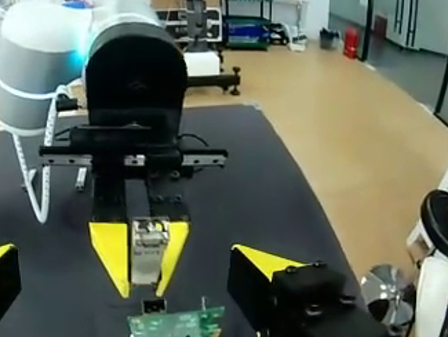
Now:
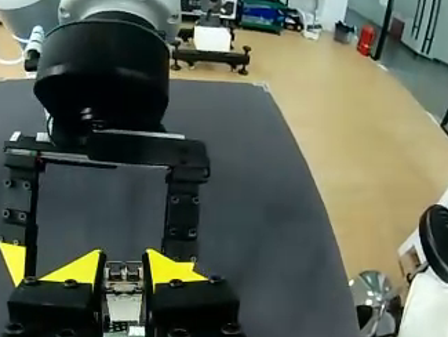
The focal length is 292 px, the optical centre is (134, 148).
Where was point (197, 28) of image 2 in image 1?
[186, 55]
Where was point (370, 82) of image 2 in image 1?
[359, 83]
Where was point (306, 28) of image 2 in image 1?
[292, 40]
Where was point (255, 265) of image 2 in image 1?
hidden
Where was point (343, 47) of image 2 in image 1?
[330, 54]
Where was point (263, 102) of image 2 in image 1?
[256, 120]
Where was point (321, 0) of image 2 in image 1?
[303, 11]
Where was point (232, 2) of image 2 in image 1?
[217, 24]
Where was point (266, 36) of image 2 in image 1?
[254, 54]
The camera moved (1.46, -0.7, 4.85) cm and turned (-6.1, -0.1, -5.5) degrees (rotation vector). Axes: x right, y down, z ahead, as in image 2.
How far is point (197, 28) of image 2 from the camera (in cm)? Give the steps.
Same point in image 1: (186, 55)
Lens distortion: too large to triangulate
Depth ≈ 213.1 cm
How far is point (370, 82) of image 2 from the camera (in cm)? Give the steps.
Same point in image 1: (359, 83)
Lens distortion: too large to triangulate
Depth ≈ 230.7 cm
